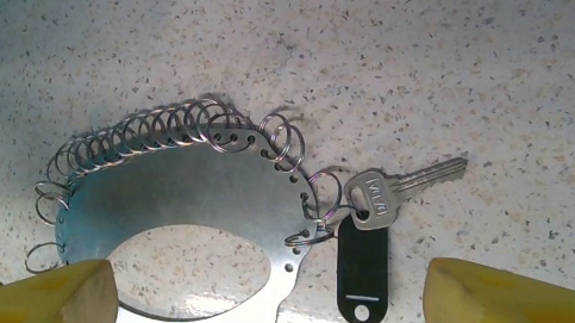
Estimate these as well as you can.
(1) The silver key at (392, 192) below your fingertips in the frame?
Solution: no
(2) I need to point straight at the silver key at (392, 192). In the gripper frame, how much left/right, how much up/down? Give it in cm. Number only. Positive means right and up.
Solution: (6, -5)
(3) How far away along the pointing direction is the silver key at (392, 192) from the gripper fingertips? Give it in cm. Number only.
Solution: 10
